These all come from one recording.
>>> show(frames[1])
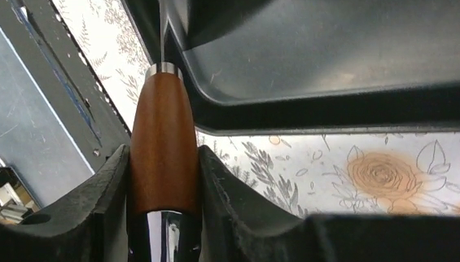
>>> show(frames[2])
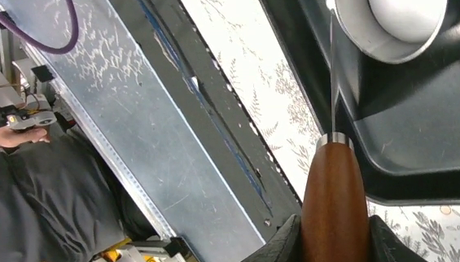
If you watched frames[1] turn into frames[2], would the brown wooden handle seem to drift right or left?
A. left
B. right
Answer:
B
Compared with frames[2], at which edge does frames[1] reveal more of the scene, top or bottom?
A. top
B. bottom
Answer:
B
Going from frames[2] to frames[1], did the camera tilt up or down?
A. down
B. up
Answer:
A
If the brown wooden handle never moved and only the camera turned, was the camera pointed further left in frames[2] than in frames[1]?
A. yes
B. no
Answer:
A
